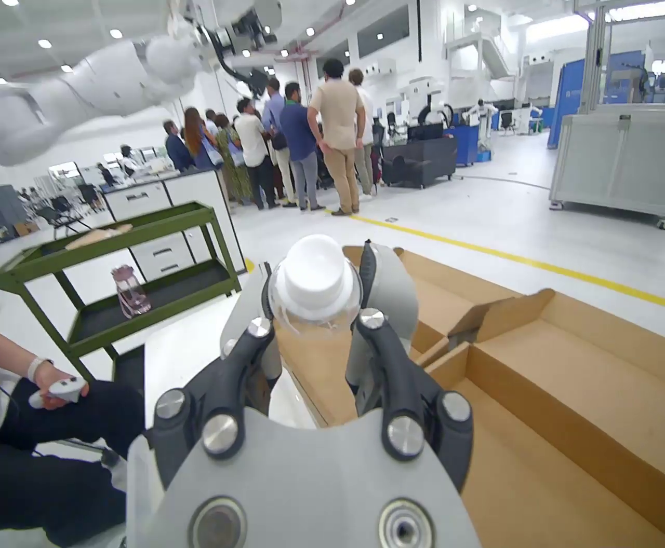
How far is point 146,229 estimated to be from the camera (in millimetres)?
842

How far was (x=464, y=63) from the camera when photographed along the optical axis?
4852mm

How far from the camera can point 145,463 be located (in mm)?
274

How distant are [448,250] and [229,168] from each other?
3.44 meters

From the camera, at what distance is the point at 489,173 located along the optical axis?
12.249 ft

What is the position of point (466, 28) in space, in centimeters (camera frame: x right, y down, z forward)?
(295.8, -478.8, 462.9)

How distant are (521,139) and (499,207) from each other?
14.793 ft

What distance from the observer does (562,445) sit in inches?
9.92

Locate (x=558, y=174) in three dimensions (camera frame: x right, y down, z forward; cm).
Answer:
(209.2, -78.6, 203.5)

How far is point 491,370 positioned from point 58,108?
79.9 centimetres

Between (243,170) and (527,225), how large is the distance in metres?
3.67

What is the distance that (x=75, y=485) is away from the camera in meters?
0.44

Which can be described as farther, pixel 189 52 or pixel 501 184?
pixel 501 184

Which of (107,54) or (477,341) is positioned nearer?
(477,341)

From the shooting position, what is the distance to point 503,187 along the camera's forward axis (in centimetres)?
300.9

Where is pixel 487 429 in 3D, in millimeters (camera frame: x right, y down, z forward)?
(210, 210, 298)

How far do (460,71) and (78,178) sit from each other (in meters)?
8.07

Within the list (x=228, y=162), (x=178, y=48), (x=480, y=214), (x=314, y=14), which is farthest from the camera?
(x=314, y=14)

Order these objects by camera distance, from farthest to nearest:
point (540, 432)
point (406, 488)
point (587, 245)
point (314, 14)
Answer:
point (314, 14), point (587, 245), point (540, 432), point (406, 488)

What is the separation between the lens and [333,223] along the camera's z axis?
2.97 metres

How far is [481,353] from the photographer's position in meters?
0.33

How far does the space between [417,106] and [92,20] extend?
6.09 metres

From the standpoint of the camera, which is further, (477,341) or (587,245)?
(587,245)
